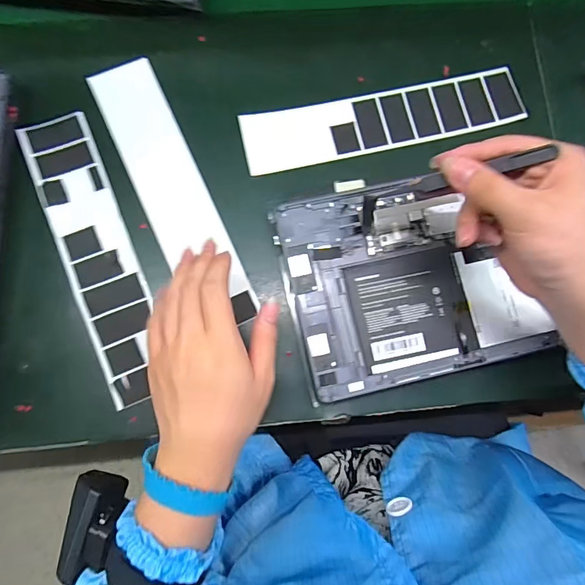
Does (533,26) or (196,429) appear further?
(533,26)

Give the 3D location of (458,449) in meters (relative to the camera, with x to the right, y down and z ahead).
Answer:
(0.157, 0.149, 0.393)

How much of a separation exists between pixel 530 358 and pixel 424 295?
0.109 m

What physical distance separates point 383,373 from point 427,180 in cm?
15.4

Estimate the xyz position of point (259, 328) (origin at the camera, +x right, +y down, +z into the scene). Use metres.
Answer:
(-0.024, 0.026, 0.300)

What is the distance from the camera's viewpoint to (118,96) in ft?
1.278

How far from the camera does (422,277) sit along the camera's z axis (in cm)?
35.2

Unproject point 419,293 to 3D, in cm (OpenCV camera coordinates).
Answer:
(10.6, 0.1, 35.0)

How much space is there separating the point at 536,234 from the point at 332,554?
0.252 m

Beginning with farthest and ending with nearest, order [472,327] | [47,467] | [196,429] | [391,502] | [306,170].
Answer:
[47,467] → [306,170] → [472,327] → [391,502] → [196,429]

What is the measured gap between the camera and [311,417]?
357mm

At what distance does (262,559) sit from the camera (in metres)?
0.320

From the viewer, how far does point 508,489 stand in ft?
0.933

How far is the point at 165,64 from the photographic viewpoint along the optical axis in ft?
1.288

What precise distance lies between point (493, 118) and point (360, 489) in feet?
1.196

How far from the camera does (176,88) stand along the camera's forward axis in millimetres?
391

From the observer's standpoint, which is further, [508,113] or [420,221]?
[508,113]

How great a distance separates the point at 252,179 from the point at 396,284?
16.1 cm

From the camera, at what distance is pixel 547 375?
0.356 metres

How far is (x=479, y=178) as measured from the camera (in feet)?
0.840

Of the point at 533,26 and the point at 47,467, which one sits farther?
the point at 47,467

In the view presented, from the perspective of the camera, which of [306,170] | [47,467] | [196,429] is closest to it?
[196,429]

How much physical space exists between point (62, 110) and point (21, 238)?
0.124m
